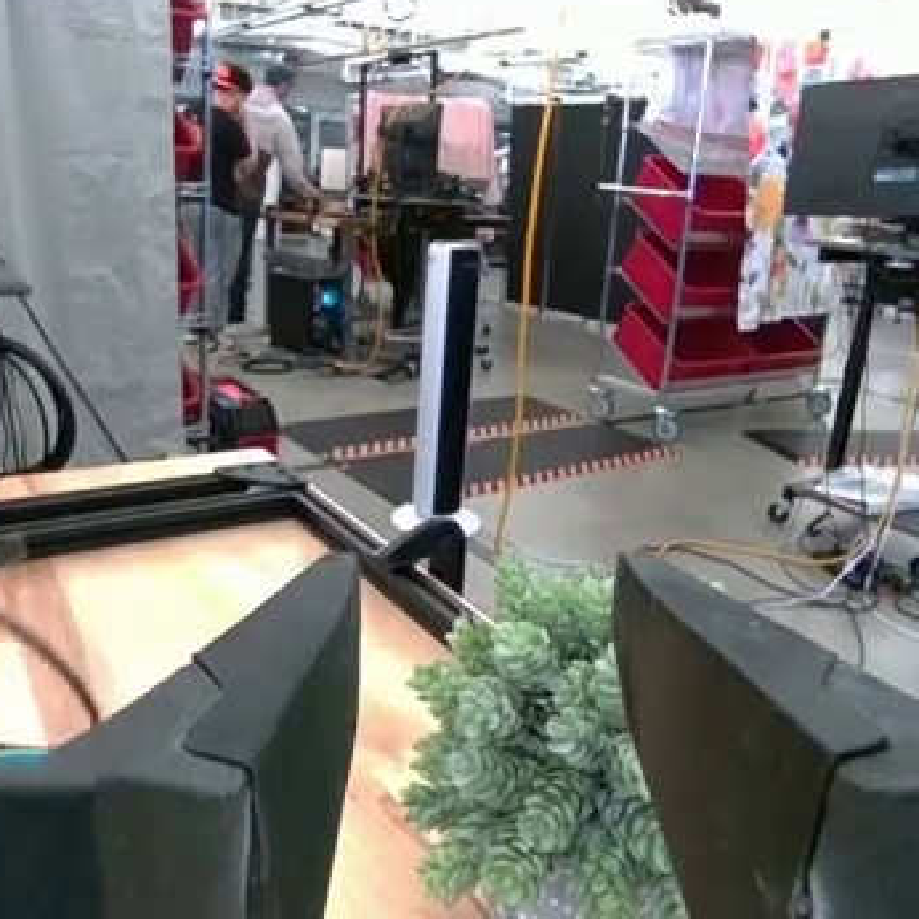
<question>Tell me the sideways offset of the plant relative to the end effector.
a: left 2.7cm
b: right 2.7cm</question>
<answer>b</answer>
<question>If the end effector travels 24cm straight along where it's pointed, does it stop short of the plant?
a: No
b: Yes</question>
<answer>a</answer>
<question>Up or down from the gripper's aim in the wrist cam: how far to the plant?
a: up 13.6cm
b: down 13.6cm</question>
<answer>b</answer>
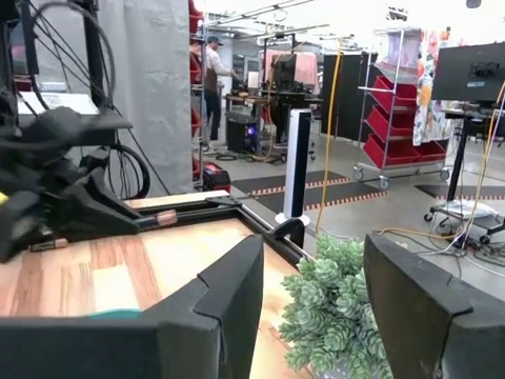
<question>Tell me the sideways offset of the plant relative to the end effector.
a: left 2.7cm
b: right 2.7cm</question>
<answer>b</answer>
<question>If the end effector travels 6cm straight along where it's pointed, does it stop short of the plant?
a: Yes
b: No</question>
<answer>a</answer>
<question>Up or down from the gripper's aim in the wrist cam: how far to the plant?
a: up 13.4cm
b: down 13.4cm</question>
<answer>b</answer>
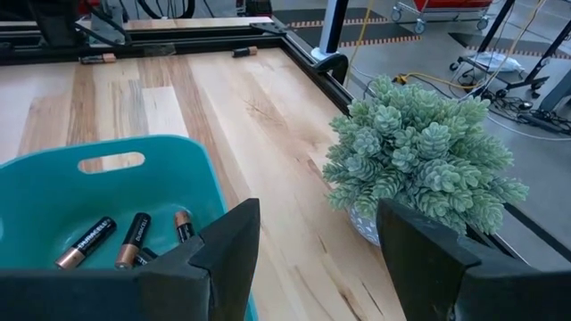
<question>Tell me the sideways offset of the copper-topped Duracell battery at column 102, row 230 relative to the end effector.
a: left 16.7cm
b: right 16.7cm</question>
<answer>a</answer>
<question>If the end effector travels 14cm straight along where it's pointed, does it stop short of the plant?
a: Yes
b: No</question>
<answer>b</answer>
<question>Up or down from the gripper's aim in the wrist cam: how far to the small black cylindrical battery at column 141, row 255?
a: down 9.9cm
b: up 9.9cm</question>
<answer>a</answer>
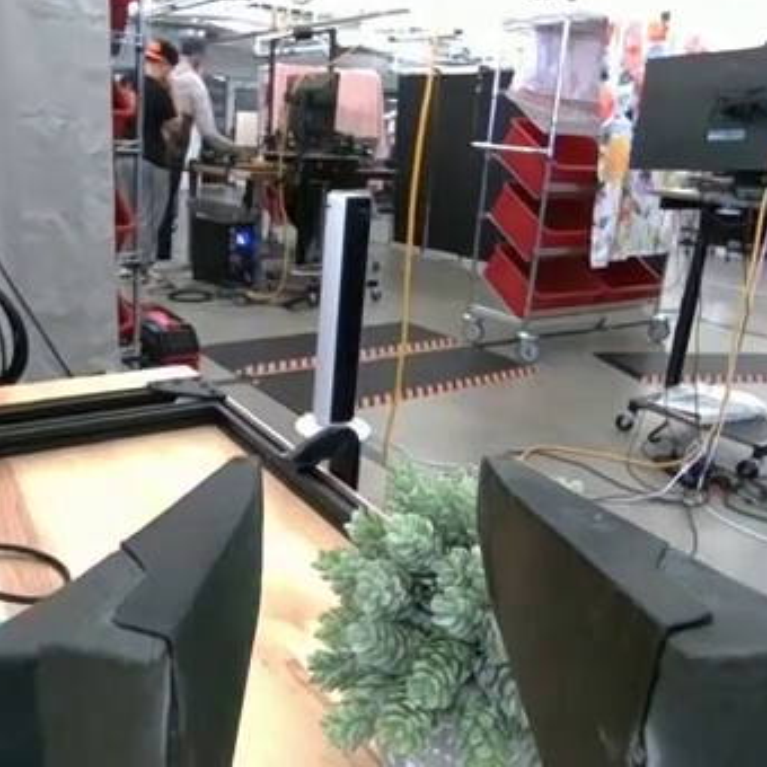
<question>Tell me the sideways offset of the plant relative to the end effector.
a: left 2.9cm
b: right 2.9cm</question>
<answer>b</answer>
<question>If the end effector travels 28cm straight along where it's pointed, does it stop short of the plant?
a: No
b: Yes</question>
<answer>a</answer>
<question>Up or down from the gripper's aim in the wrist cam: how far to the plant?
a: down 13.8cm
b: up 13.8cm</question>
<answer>a</answer>
